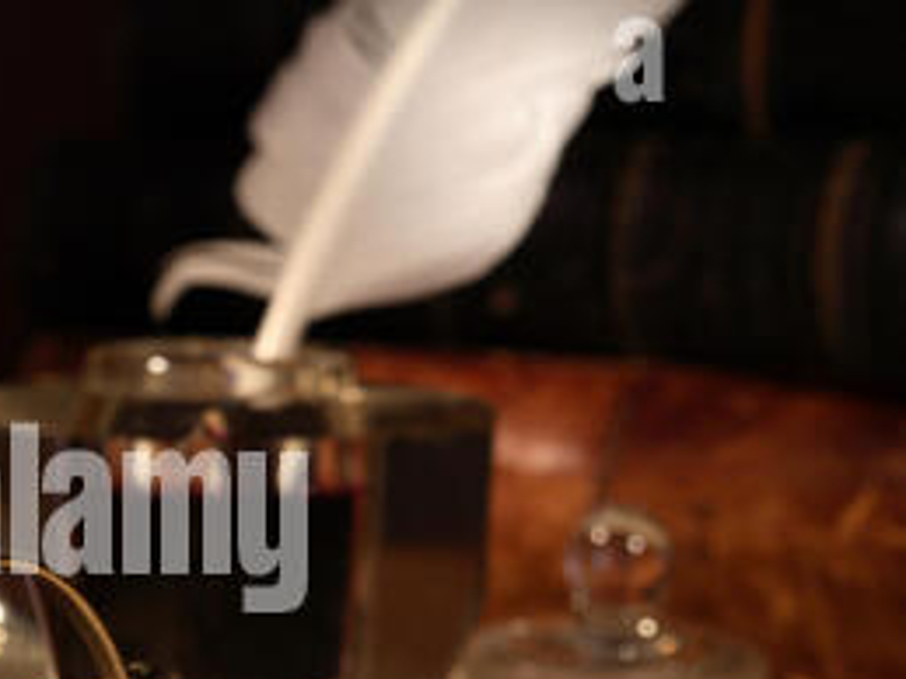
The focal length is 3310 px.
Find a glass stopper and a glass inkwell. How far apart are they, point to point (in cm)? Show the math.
Glass stopper: pixel (620, 579), depth ≈ 64.8 cm
Glass inkwell: pixel (253, 551), depth ≈ 60.4 cm
Difference across the image ≈ 7.4 cm
Depth difference = 64.8 − 60.4 = 4.4 cm
Distance = √(difference across the image² + depth difference²) = √(7.4² + 4.4²) = 8.6 cm
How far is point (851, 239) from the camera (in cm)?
68.6
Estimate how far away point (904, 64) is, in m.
0.694
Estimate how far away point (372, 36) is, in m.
0.694
